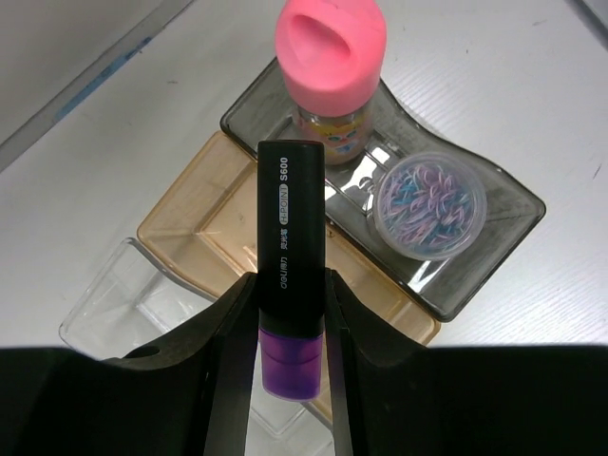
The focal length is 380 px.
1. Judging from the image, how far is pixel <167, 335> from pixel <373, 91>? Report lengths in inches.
approx. 4.9 inches
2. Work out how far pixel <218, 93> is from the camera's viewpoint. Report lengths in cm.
approx. 27.2 centimeters
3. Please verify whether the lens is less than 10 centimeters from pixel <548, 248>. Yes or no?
no
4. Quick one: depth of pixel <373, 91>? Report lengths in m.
approx. 0.157 meters
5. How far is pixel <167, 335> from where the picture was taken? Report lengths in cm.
approx. 8.7 centimeters
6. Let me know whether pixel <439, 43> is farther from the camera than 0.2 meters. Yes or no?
yes
